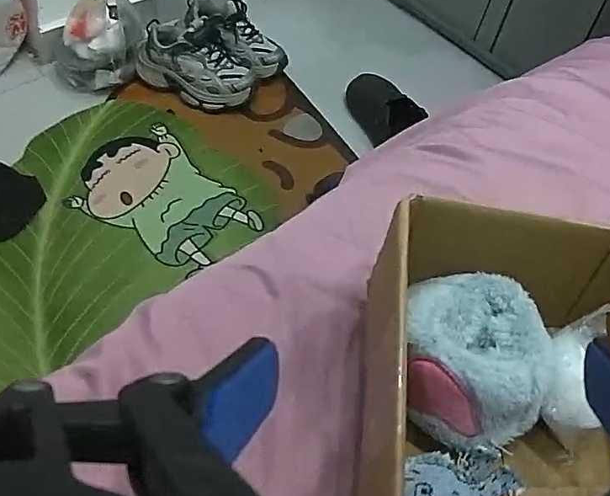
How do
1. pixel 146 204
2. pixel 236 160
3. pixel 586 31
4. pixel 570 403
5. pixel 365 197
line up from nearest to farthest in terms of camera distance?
pixel 570 403
pixel 365 197
pixel 146 204
pixel 236 160
pixel 586 31

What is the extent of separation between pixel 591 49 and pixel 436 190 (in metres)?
0.354

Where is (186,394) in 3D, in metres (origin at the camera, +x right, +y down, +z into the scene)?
(-0.021, 0.025, 0.106)

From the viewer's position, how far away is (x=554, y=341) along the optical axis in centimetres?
31.1

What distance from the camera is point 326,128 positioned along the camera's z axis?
119.1 cm

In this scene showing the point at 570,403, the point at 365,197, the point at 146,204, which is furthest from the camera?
the point at 146,204

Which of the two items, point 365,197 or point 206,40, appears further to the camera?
point 206,40

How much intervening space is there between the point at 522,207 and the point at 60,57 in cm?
101.1

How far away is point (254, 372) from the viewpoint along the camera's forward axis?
5.01 inches

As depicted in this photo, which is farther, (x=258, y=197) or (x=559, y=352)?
(x=258, y=197)

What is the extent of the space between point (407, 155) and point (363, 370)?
0.664 feet

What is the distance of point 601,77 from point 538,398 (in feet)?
1.432

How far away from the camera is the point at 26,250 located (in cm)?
90.4

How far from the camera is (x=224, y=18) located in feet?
3.802

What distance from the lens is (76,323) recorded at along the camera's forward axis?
2.780 ft

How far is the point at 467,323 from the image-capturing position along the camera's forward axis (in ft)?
0.996

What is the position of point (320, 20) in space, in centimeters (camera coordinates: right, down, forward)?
(2.4, -54.8, 146.0)

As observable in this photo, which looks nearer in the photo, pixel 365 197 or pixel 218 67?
pixel 365 197

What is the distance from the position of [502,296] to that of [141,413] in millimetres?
258

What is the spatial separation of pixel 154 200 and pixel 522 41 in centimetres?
93.2

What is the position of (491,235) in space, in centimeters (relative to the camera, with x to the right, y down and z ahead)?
(10.0, -0.6, 32.7)

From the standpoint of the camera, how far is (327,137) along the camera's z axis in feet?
3.856

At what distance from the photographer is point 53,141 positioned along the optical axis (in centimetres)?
105.0
